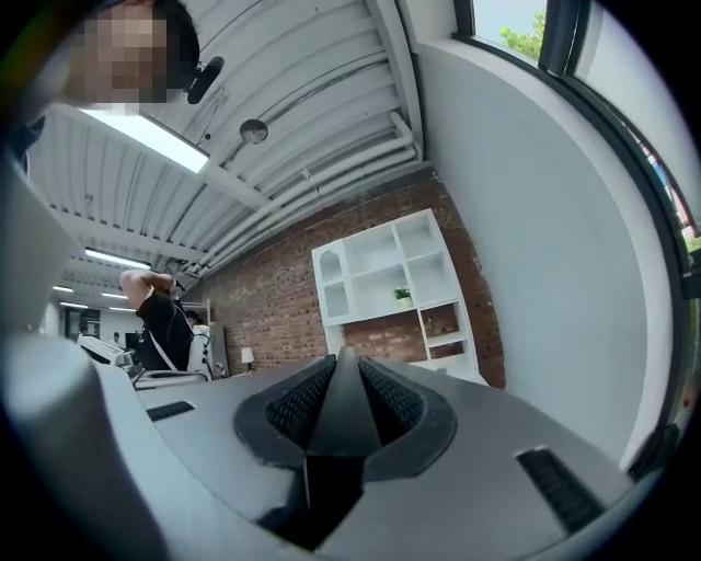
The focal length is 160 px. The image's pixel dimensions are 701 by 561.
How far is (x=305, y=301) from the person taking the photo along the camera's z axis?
177.1 cm

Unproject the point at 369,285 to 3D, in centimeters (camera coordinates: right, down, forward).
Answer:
(16.7, 6.8, 143.5)

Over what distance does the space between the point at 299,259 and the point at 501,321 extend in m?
2.064

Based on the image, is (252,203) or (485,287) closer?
(485,287)

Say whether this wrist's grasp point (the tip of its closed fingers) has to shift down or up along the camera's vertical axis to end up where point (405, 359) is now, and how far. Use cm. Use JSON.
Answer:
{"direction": "down", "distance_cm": 65.5}

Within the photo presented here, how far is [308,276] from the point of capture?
180.2 centimetres

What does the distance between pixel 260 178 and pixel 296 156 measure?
491mm

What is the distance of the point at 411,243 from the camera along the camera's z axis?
1.362m

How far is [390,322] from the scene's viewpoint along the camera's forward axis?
4.585 feet

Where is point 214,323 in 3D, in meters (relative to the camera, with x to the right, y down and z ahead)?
(-2.357, 0.798, 2.332)

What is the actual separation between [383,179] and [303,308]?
1.665m

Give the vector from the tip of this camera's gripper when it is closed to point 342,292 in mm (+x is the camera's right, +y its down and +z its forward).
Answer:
(-56, 57, 1156)

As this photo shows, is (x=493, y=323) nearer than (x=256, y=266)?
Yes

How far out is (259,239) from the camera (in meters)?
2.186

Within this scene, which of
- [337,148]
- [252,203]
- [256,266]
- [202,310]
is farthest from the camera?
[202,310]

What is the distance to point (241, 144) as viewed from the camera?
114.4cm

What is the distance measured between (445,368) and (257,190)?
262.5cm

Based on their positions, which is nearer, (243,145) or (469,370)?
(469,370)

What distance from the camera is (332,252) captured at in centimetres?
134.8

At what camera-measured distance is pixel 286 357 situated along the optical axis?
1769mm

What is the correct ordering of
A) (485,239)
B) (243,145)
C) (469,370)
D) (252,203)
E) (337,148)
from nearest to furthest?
(469,370)
(485,239)
(243,145)
(337,148)
(252,203)

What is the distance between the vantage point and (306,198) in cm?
160.2

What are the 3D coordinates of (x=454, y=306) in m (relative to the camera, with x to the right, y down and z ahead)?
(0.821, 0.227, 1.180)

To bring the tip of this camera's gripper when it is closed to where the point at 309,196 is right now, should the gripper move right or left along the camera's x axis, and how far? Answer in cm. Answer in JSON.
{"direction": "left", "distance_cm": 41.6}

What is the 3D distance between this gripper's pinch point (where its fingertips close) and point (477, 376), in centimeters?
122.9

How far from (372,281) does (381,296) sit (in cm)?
15.4

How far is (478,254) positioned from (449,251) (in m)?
0.252
